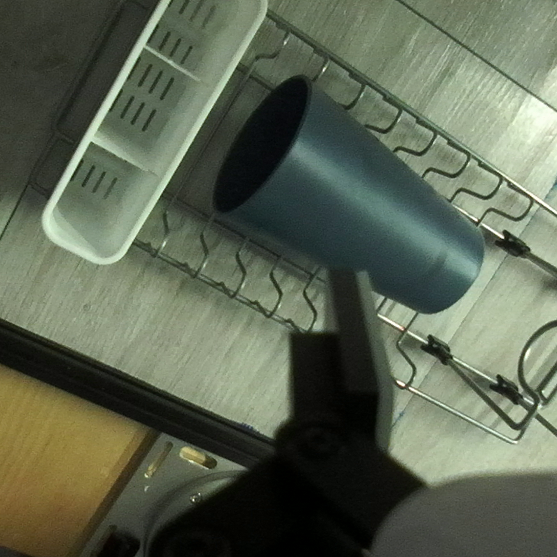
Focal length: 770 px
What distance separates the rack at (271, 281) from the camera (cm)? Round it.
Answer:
Somewhere near 51cm.
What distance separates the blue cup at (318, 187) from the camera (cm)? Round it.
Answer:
Somewhere near 40cm.
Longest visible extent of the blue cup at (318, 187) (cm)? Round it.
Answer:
around 16cm
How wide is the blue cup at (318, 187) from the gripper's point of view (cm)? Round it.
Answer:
It measures about 7cm.
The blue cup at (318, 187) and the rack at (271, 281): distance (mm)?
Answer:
I'd say 126mm.
